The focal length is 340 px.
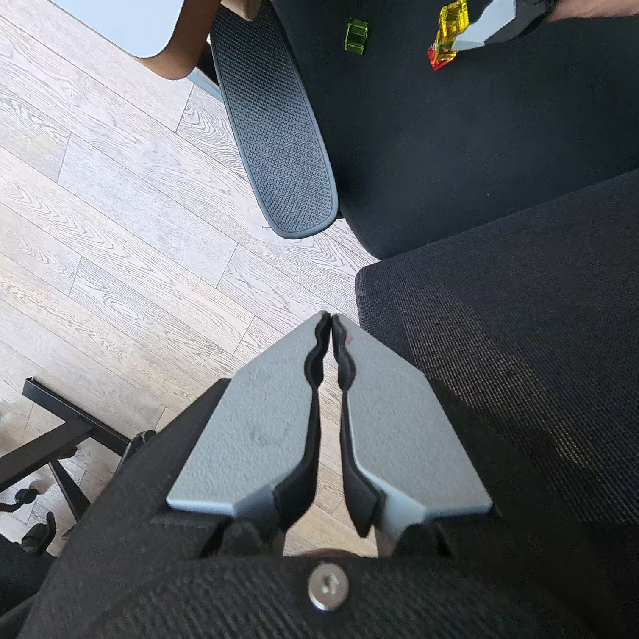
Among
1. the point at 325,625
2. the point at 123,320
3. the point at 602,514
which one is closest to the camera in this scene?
the point at 325,625

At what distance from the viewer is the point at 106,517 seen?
0.200 ft

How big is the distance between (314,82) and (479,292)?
1.478 ft

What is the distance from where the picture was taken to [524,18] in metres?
0.318

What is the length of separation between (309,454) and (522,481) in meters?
0.044

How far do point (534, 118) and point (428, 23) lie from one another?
18.7 centimetres

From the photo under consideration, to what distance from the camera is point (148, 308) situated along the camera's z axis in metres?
1.191

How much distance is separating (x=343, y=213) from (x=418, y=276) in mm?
301

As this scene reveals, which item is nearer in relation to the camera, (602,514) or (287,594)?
(287,594)

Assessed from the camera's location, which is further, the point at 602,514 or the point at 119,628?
the point at 602,514

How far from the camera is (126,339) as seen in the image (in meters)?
1.233

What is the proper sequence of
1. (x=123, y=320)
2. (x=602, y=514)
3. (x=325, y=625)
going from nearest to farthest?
(x=325, y=625) < (x=602, y=514) < (x=123, y=320)

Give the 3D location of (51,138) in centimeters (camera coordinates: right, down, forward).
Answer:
(-81.5, -54.6, 113.3)

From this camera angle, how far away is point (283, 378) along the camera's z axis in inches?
3.74

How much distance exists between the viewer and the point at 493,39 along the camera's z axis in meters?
0.350

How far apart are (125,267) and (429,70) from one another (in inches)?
41.70

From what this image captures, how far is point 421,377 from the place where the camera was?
0.095 m

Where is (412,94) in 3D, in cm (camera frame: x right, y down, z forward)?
(13.1, -30.8, 49.6)

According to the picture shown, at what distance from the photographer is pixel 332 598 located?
0.047m

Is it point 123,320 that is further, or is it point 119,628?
point 123,320

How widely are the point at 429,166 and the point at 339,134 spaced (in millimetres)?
140

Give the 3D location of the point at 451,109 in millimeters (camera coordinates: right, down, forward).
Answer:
(184, -288, 493)

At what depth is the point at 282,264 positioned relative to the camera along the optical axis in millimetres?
1062
